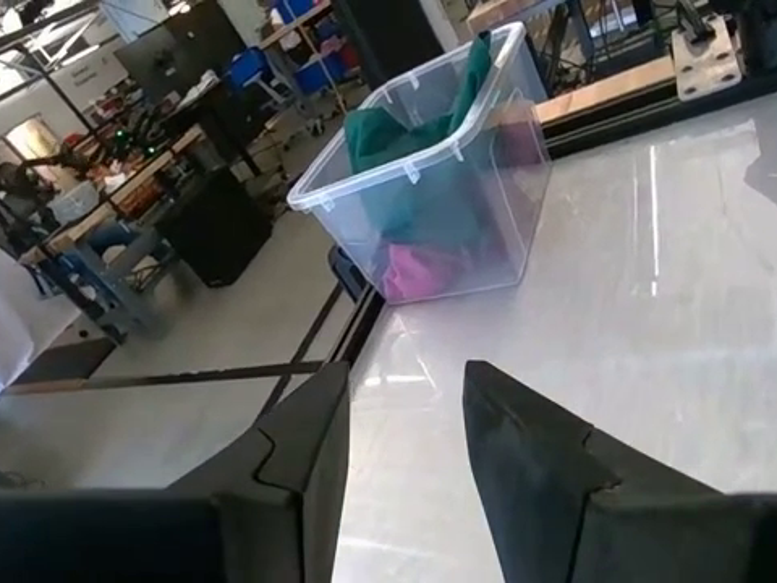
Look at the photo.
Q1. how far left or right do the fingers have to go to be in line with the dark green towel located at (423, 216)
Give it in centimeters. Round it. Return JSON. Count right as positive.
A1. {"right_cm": 4}

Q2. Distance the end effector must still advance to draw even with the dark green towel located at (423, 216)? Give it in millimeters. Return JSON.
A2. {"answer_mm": 331}

